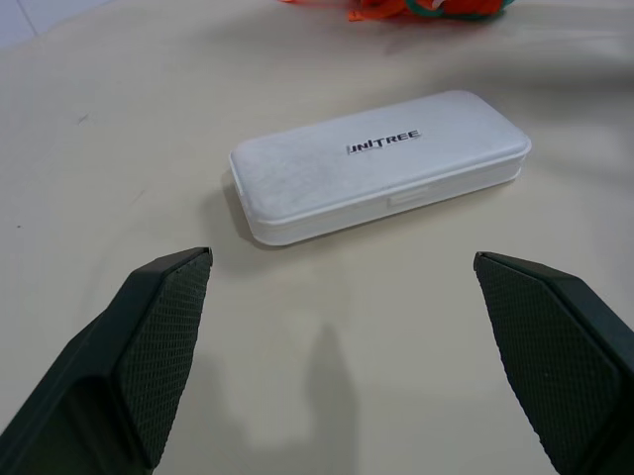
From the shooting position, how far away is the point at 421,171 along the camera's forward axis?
0.211 m

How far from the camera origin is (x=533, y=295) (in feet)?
0.254

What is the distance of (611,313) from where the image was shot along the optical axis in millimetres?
67

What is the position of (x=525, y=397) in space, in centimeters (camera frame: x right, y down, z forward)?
(4.2, 3.2, 7.9)

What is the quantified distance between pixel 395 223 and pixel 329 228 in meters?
0.041

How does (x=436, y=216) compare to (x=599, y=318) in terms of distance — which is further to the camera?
(x=436, y=216)

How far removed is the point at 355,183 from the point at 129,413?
167 millimetres

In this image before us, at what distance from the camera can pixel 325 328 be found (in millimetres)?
182

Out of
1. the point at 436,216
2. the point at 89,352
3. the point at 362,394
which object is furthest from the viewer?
the point at 436,216

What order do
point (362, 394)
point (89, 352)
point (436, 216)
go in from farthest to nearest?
1. point (436, 216)
2. point (362, 394)
3. point (89, 352)

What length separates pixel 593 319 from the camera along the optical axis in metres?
0.065

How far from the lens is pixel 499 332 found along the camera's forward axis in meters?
0.091

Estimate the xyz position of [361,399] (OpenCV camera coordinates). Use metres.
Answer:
(0.018, 0.065, 0.158)

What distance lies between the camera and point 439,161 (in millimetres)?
214

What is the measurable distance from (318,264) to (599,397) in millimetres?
157

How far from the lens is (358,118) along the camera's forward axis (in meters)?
0.251

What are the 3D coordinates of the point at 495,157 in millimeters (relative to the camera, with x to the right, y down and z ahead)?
(101, -46, 219)

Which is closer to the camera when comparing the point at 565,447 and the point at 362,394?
the point at 565,447

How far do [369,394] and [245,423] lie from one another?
0.168 ft

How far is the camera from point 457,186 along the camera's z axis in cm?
22.4

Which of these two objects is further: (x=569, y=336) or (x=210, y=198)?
(x=210, y=198)

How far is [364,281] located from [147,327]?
5.67 inches

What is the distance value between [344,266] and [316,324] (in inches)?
1.49
